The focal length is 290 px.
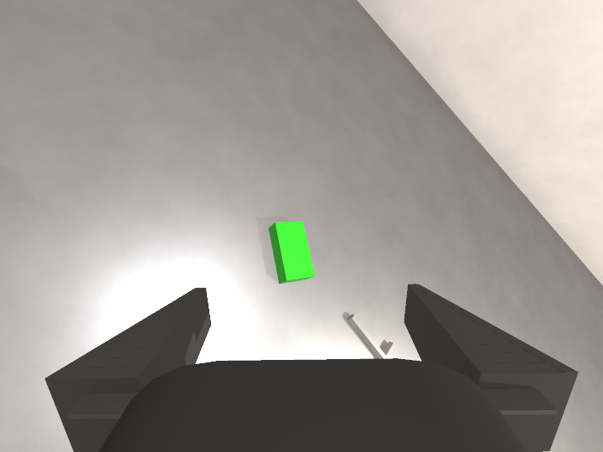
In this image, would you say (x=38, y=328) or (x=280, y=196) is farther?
(x=280, y=196)

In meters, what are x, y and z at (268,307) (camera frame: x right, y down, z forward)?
(-0.029, 0.072, 0.254)

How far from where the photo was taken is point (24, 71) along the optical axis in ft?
0.739

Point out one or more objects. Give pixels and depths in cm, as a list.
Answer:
- block [291,252]: 26.6 cm
- hex key [370,340]: 28.5 cm

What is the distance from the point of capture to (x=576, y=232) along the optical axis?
24.01 inches

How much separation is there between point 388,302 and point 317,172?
171 millimetres

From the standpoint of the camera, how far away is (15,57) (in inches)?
8.88

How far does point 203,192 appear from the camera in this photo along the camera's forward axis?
263 millimetres

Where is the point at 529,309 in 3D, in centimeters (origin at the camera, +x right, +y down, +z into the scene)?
(37.1, 13.5, 46.4)

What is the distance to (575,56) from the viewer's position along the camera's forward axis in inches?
17.68

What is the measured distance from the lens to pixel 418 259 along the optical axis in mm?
375

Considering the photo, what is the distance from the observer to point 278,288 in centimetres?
26.5

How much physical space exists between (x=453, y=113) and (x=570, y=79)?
0.576ft

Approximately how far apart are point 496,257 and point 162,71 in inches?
21.10

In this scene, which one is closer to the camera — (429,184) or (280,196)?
(280,196)

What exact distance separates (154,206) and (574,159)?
0.704 m

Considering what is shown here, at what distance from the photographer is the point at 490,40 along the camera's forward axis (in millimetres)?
490

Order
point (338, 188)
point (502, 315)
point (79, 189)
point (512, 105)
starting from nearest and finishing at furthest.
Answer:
point (79, 189)
point (338, 188)
point (502, 315)
point (512, 105)
